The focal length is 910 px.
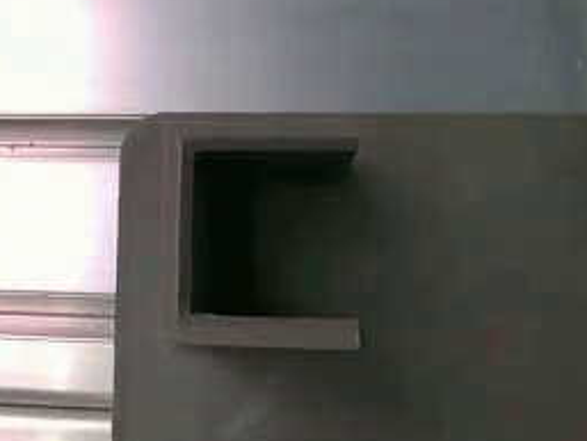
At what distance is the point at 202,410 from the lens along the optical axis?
0.188 meters

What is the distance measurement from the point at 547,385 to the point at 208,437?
2.71 inches

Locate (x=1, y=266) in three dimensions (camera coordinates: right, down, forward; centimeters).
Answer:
(-6.5, 1.0, 19.5)

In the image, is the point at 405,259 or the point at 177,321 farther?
the point at 405,259

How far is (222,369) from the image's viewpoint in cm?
18.9

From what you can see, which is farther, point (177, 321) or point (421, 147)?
point (421, 147)

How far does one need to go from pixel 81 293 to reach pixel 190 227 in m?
0.053

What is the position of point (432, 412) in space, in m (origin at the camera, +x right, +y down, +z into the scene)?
(0.028, 0.039, 0.190)

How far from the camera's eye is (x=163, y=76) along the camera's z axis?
7.82 inches

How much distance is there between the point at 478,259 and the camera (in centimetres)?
19.2

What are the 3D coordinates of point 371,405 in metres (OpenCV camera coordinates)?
(0.015, 0.038, 0.189)

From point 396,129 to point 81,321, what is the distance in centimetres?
8.0

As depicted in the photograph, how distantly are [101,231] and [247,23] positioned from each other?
2.21 inches

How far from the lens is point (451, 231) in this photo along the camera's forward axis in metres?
0.193

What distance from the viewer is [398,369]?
19.0 cm

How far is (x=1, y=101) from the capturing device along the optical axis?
0.198 m

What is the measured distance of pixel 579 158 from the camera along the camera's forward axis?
0.195 metres

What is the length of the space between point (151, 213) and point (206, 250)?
27mm

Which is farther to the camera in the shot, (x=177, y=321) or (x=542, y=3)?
(x=542, y=3)

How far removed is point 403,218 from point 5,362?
91 millimetres

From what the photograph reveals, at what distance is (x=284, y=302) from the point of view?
0.190m
